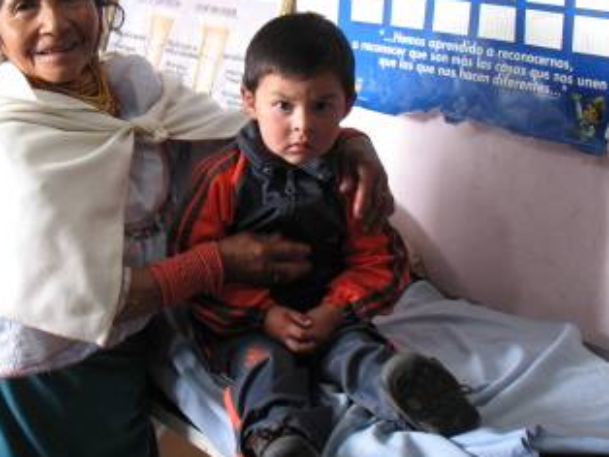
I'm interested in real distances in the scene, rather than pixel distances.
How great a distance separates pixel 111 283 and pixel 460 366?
0.52 metres

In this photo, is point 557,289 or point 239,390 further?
point 557,289

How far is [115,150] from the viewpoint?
5.93 feet

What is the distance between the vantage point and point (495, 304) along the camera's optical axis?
216cm

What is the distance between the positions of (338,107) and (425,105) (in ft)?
1.35

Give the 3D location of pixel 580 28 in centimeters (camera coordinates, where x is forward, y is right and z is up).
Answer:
(192, 42, 30)

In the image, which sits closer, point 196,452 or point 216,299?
point 216,299

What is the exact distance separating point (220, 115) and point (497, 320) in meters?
0.56

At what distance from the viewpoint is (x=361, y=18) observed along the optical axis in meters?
2.28

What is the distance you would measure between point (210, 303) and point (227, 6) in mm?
969

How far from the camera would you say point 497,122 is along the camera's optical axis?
6.78 feet

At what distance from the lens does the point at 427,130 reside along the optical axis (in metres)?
2.22

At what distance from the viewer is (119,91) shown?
2037 millimetres

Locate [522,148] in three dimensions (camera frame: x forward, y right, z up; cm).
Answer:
(206, 35, 13)

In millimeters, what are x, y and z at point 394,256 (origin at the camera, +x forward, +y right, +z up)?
(1904, 136, -42)

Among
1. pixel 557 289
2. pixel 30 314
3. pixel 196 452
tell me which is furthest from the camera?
pixel 196 452

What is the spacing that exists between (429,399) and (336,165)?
1.47ft

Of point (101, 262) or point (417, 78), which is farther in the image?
point (417, 78)

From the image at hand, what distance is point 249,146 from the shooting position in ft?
6.07

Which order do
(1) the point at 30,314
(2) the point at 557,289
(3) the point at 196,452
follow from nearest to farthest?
(1) the point at 30,314 → (2) the point at 557,289 → (3) the point at 196,452

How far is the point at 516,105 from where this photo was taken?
2027mm

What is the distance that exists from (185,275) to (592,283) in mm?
657

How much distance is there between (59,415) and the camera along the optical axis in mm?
1831
